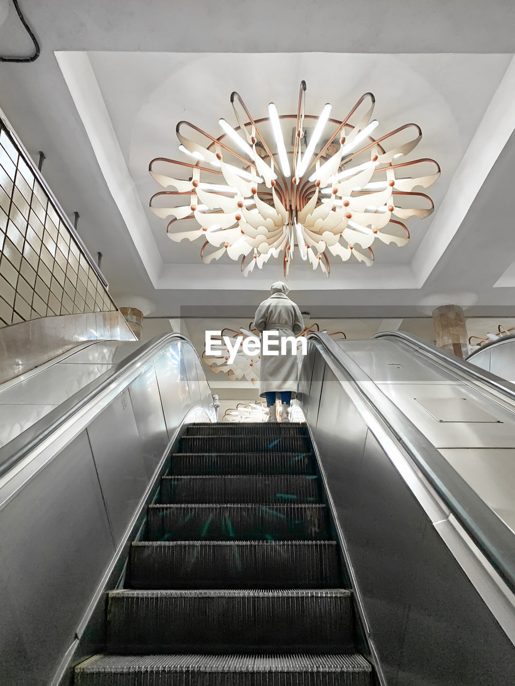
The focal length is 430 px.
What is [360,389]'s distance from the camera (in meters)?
2.12

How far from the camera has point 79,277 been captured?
5.26 meters

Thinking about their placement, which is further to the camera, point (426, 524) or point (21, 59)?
point (21, 59)

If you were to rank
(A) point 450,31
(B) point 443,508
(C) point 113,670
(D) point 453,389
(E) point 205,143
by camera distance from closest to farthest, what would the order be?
1. (B) point 443,508
2. (C) point 113,670
3. (D) point 453,389
4. (A) point 450,31
5. (E) point 205,143

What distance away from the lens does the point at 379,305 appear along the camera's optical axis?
8617 millimetres

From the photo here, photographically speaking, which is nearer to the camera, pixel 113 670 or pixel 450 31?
pixel 113 670

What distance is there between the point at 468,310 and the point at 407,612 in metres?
8.57

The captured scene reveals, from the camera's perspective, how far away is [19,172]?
12.3 ft

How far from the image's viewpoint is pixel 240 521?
2.45 metres

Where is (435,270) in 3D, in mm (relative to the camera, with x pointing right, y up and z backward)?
(2948, 1205, -7172)

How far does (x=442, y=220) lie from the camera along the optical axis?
6562 mm

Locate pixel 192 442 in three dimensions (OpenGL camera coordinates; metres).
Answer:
(-0.58, -0.89, -3.84)

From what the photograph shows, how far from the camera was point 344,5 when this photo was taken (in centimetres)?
309

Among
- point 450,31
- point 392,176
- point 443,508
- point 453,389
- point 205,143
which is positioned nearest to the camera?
point 443,508

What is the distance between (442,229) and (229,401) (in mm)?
11862

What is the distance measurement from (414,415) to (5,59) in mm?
4286

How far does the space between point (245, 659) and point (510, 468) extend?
3.95ft

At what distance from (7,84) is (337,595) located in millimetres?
4847

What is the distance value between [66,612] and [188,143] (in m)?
3.56

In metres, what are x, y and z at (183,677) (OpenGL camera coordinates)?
(-0.25, -1.14, -1.47)

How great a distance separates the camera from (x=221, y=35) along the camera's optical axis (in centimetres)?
331

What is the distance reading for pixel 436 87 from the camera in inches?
188

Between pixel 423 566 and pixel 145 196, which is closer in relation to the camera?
pixel 423 566
